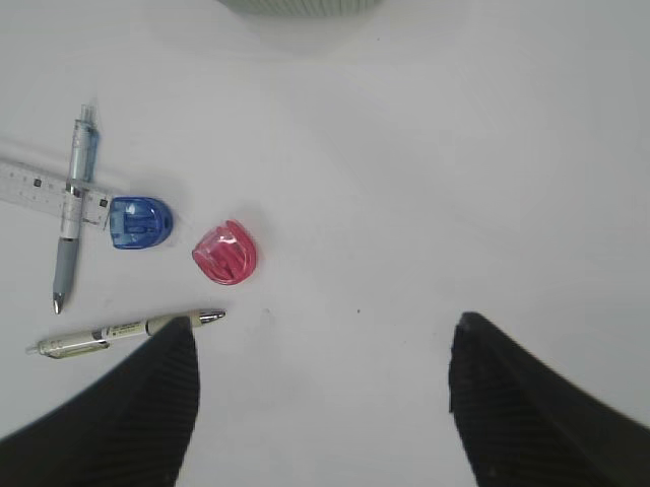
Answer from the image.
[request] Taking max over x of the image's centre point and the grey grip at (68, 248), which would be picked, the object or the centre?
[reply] The centre
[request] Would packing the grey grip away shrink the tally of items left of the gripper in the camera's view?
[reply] Yes
